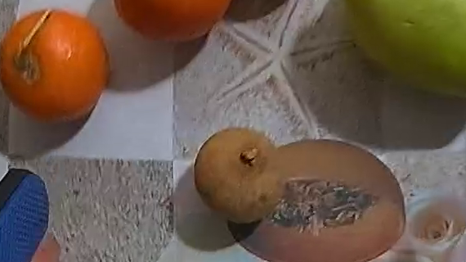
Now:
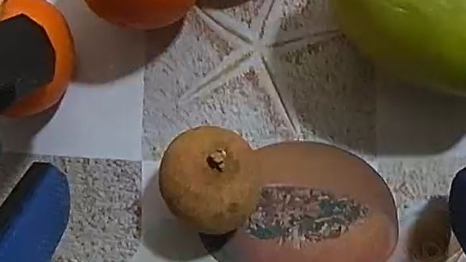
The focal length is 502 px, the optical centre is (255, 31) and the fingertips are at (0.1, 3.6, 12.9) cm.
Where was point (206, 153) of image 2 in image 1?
[239, 151]
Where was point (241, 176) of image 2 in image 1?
[268, 171]
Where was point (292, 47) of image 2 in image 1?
[308, 56]
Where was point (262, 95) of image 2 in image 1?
[282, 99]
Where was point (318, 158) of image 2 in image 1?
[333, 153]
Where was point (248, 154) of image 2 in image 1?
[272, 151]
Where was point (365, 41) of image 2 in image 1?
[375, 51]
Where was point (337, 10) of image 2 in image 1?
[350, 24]
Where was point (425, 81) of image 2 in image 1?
[427, 84]
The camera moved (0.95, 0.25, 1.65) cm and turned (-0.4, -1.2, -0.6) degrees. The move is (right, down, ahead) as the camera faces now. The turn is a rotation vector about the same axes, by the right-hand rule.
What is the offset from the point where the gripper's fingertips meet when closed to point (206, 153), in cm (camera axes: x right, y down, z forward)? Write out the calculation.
Same point in image 1: (239, 151)
Lens distortion: small
With the camera's turn undone = (239, 151) rotated by (0.4, 1.2, 0.6) degrees = (248, 147)
Shift in x = 248 - 206 = 42 px
Pixels from centre = 248 - 255 = -7 px
Depth = (focal length × move right - pixels from centre × move ahead) / shift = (502 × 0.95 - (-7) × 1.65) / 42 = (476.9 - (-11.55)) / 42 = 488.45 / 42 = 11.6 cm
Right of the camera = (x - centre x) × depth / focal length = (206 - 255) × 11.6 / 502 = -1.1 cm
Down from the camera = (y - centre y) × depth / focal length = (153 - 31) × 11.6 / 502 = 2.8 cm
From the fingertips = (right, down, depth) - fingertips = (-1.1, 2.8, 11.6) - (0.1, 3.6, 12.9) = (-1.2, -0.8, -1.3) cm
If I closed now, would that point be between the fingertips? maybe
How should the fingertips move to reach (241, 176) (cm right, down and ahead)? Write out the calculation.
Same point in image 1: (268, 171)
Lens distortion: small
With the camera's turn undone = (268, 171) rotated by (0.4, 1.2, 0.6) degrees = (277, 168)
Shift in x = 277 - 241 = 36 px
Pixels from centre = 277 - 255 = 22 px
Depth = (focal length × move right - pixels from centre × move ahead) / shift = (502 × 0.95 - 22 × 1.65) / 36 = (476.9 - 36.3) / 36 = 440.6 / 36 = 12.2 cm
Right of the camera = (x - centre x) × depth / focal length = (241 - 255) × 12.2 / 502 = -0.3 cm
Down from the camera = (y - centre y) × depth / focal length = (176 - 31) × 12.2 / 502 = 3.5 cm
From the fingertips = (right, down, depth) - fingertips = (-0.3, 3.5, 12.2) - (0.1, 3.6, 12.9) = (-0.4, -0.1, -0.7) cm
If I closed now, would that point be between the fingertips? yes
